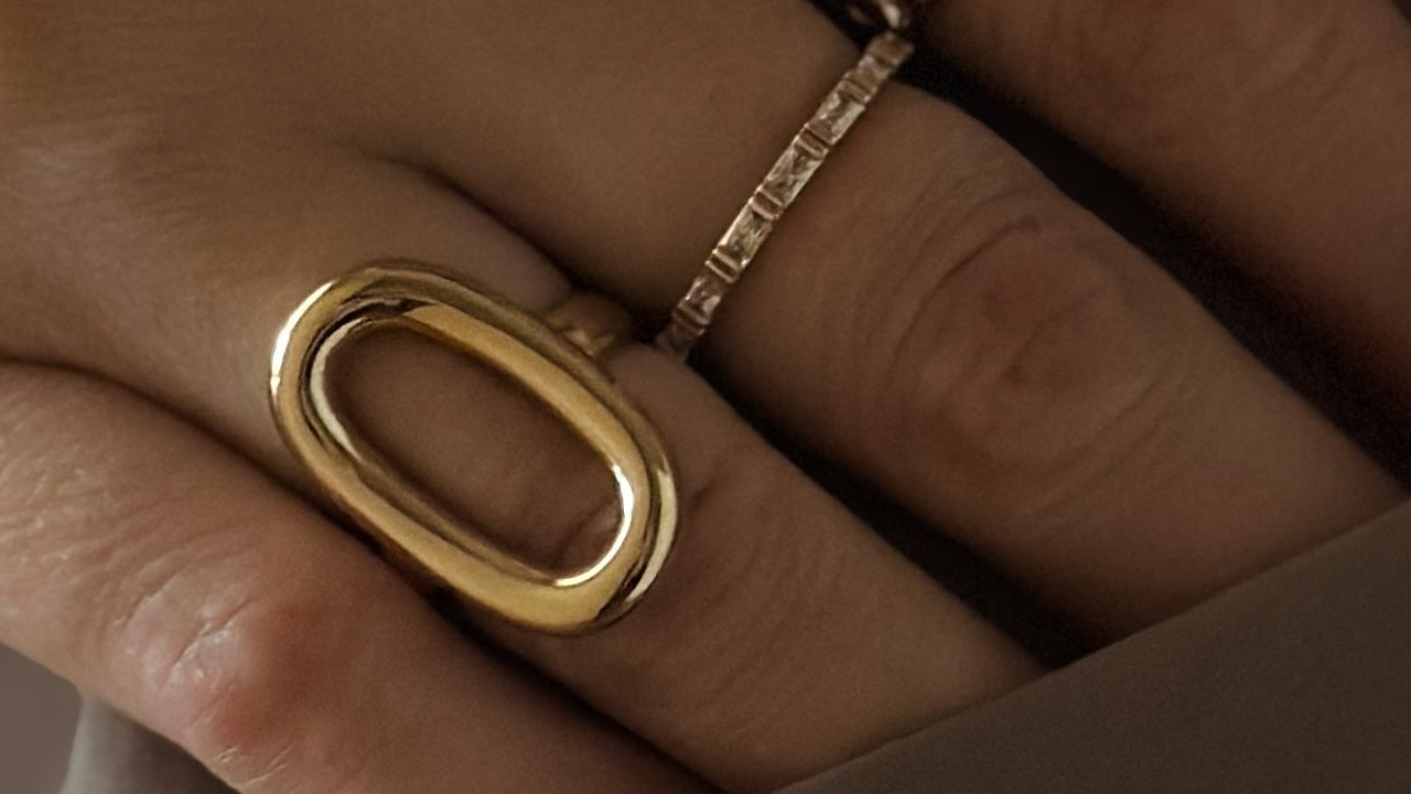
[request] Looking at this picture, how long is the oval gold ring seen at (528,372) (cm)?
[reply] 2.2 centimetres
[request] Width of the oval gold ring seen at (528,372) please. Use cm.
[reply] 1.5 centimetres
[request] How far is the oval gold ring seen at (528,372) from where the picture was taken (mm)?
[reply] 177 millimetres
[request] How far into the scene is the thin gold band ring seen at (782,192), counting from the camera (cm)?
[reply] 18.5 centimetres
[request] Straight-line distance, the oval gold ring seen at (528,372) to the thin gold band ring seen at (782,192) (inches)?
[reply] 0.7 inches
